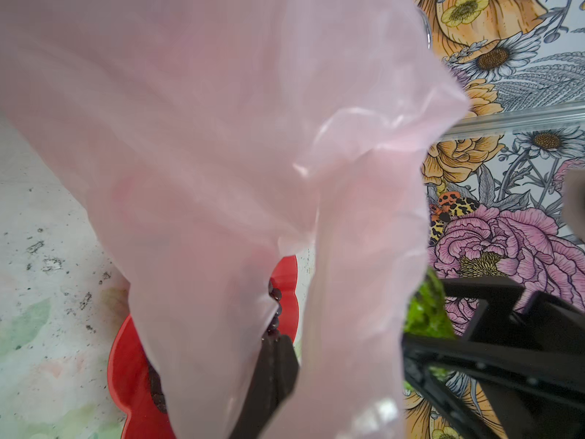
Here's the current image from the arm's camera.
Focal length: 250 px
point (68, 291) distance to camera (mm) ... 181
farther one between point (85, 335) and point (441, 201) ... point (441, 201)
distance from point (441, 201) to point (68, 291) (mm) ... 823
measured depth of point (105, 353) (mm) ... 206
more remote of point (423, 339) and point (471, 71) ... point (471, 71)
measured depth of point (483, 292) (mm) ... 162
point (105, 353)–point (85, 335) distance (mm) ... 25
